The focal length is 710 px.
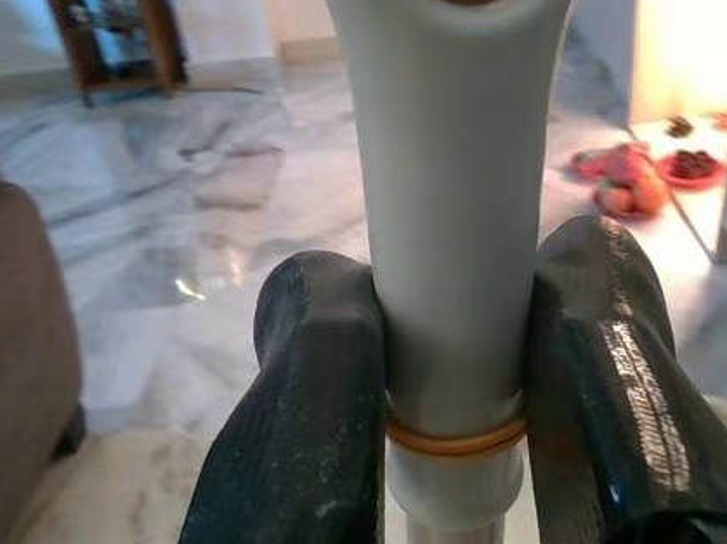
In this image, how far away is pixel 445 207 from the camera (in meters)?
0.075

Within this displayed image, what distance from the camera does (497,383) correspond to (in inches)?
3.56

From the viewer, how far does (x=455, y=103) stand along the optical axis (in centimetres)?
6.7

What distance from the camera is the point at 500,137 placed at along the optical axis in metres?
0.071

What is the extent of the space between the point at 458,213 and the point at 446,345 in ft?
0.060

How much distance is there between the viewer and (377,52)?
66 mm

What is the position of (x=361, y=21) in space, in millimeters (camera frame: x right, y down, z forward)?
(0, -23, 65)

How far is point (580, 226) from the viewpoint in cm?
11.3

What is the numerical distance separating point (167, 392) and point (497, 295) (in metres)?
1.246

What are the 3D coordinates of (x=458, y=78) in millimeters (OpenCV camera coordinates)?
(9, -18, 65)

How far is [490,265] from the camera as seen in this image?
0.080m

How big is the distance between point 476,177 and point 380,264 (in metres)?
0.019

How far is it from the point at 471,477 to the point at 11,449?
96.4 cm

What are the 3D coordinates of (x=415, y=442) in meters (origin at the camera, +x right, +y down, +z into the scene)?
(0.007, 0.022, 0.094)

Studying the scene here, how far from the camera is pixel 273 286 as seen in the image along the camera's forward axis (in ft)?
0.376

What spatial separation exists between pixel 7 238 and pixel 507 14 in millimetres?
977

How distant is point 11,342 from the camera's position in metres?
0.921
